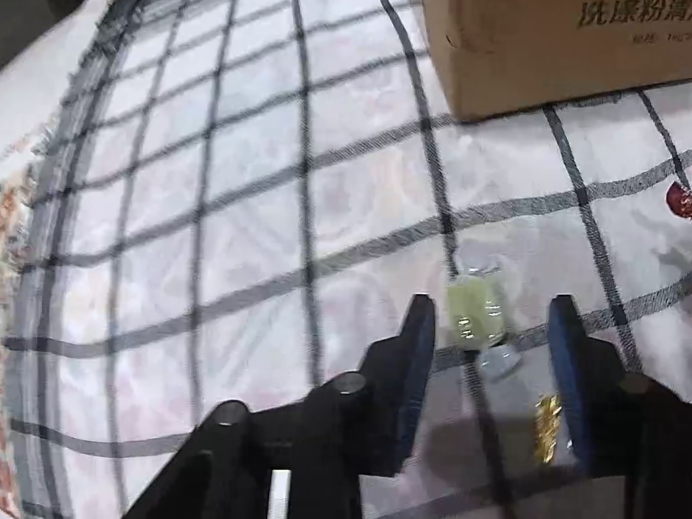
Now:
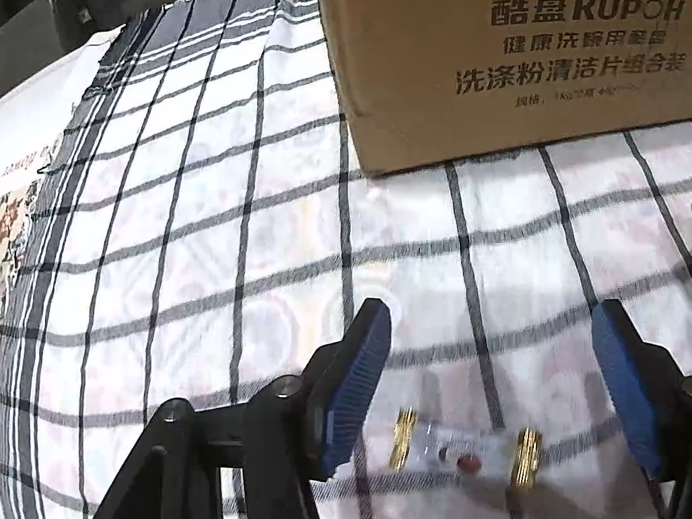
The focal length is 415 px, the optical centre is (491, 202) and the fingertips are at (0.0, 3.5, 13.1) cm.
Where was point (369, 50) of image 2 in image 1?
out of view
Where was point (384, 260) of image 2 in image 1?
[494, 220]
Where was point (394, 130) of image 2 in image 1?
[500, 65]
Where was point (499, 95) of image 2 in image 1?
[618, 31]
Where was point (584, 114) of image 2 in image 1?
[688, 58]
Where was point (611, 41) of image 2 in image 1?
out of view
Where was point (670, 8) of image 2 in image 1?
out of view
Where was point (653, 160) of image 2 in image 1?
out of view
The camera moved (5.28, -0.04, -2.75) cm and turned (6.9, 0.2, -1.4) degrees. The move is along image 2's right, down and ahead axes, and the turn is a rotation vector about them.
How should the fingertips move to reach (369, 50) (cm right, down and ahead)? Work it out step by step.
In image 1: out of view, so can't triangulate
Depth ≈ 15.8 cm
Right of the camera ≈ -5.0 cm
Down from the camera ≈ -6.3 cm
From the fingertips = (right, down, depth) - fingertips = (-5.0, -6.3, 15.8) - (0.0, 3.5, 13.1) = (-5.0, -9.8, 2.7) cm
Is that point where the fingertips would close? no
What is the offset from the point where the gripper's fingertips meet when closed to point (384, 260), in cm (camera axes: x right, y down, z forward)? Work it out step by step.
In image 1: (494, 220)
Lens distortion: small
Without the rotation = (494, 220) rotated by (-6.9, -0.2, 1.4) degrees = (492, 271)
Parallax in x = 492 - 384 = 108 px
Pixels from centre = 492 - 491 = 1 px
Depth = (focal length * move right - pixels from centre * move ahead) / parallax = (415 * 5.28 - 1 * (-2.75)) / 108 = (2191.2 - (-2.75)) / 108 = 2193.95 / 108 = 20.3 cm
Right of the camera ≈ -5.4 cm
Down from the camera ≈ 2.9 cm
From the fingertips = (right, down, depth) - fingertips = (-5.4, 2.9, 20.3) - (0.0, 3.5, 13.1) = (-5.4, -0.6, 7.2) cm
Is that point where the fingertips would close? no
